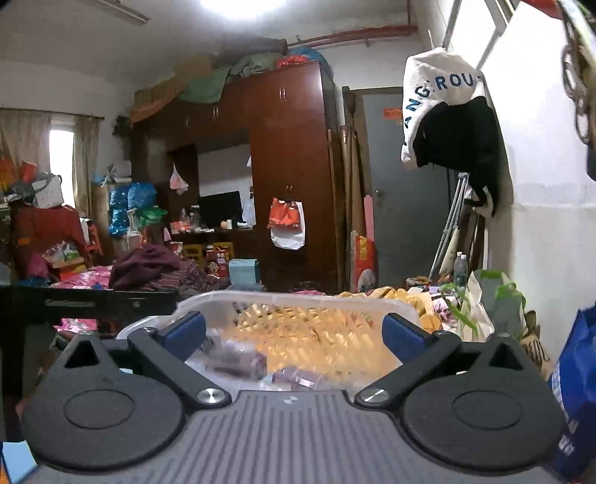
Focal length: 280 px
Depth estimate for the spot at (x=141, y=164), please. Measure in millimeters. Looks like 3162 mm.
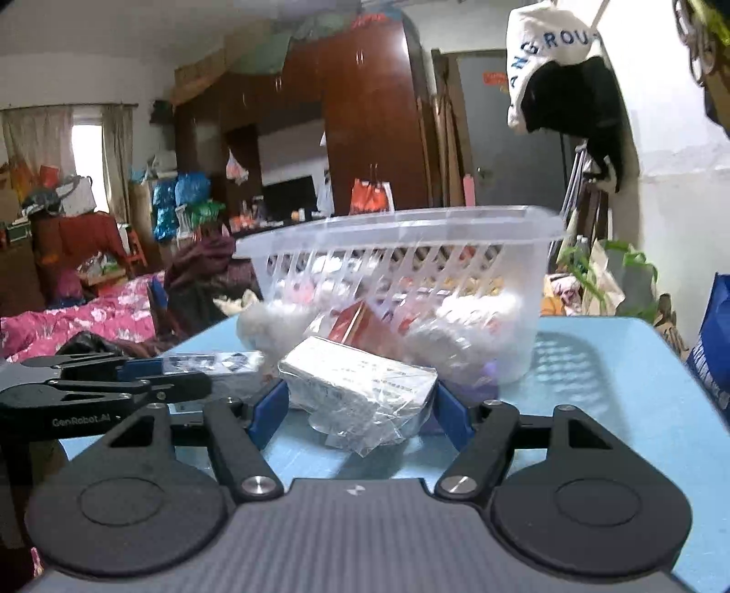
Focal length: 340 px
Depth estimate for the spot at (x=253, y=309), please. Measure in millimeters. Looks like 281 mm.
